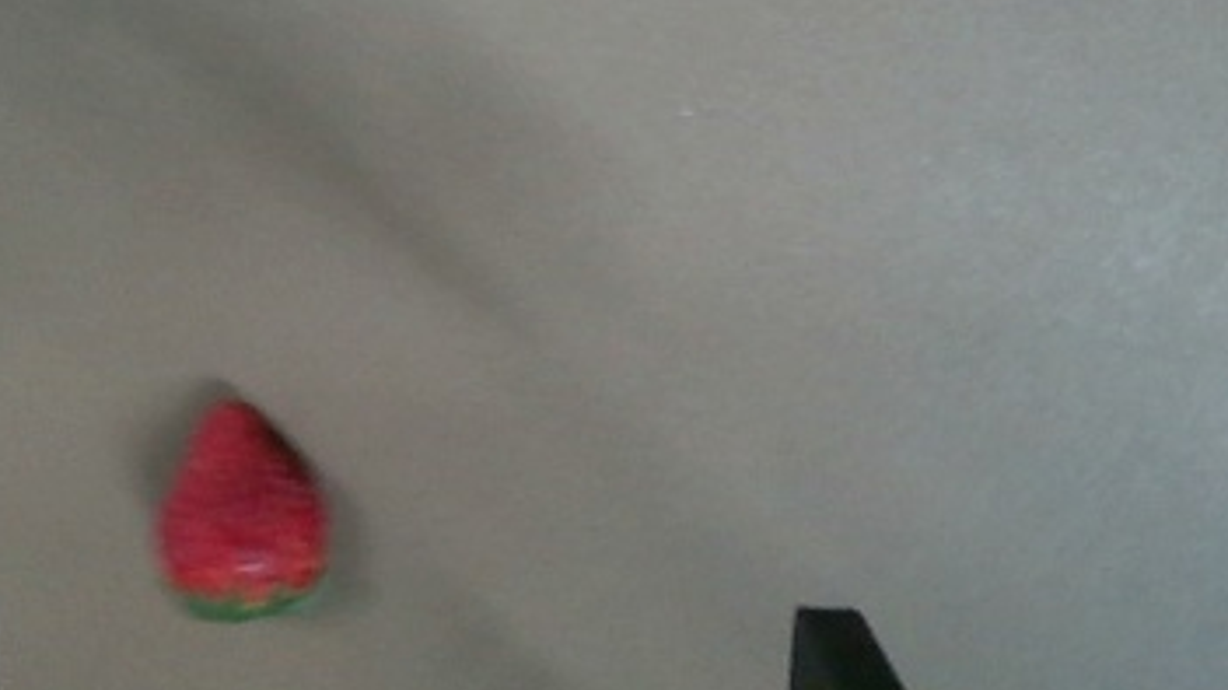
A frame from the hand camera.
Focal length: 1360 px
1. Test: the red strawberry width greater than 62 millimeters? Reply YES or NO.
NO
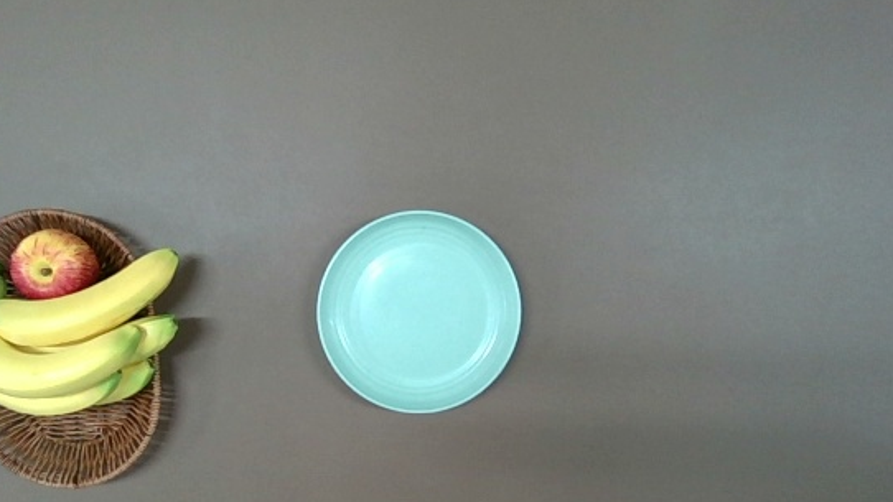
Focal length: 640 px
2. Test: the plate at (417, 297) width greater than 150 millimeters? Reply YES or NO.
YES
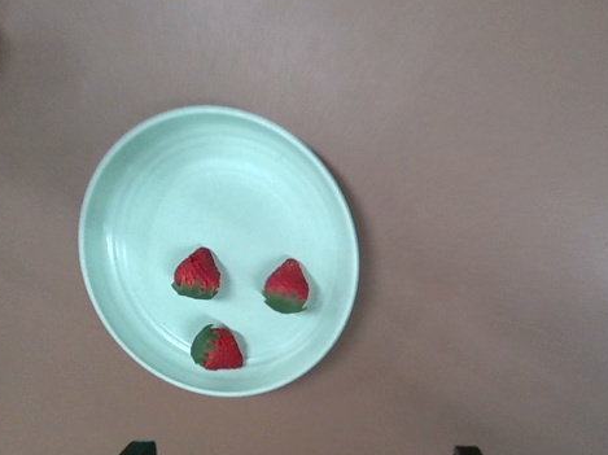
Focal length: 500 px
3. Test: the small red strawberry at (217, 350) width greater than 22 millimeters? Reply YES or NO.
YES
